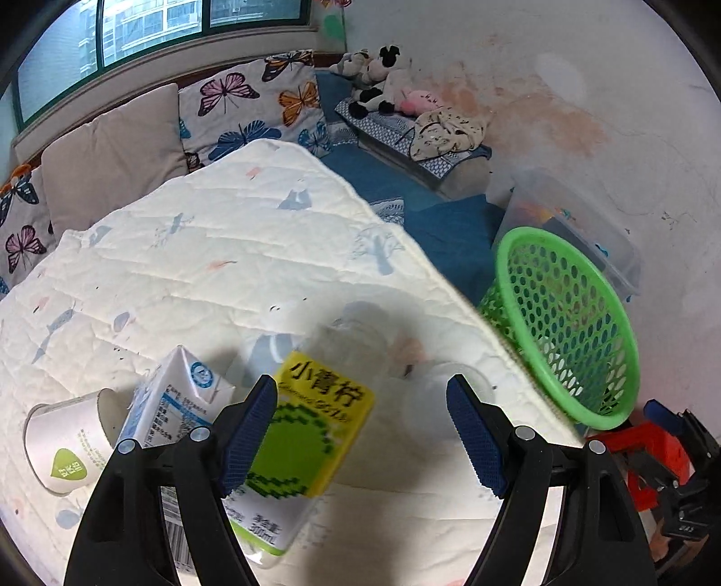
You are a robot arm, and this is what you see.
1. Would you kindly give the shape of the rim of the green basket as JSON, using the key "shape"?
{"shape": "round"}
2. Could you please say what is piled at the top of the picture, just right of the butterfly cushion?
Those are stuffed toys.
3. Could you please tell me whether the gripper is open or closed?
The gripper is open.
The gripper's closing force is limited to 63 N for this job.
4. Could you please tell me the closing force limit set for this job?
The closing force limit is 63 N.
5. How big is the depth gap between the quilted white cover at (x=189, y=252) and the spot at (x=297, y=432) in meters?
0.119
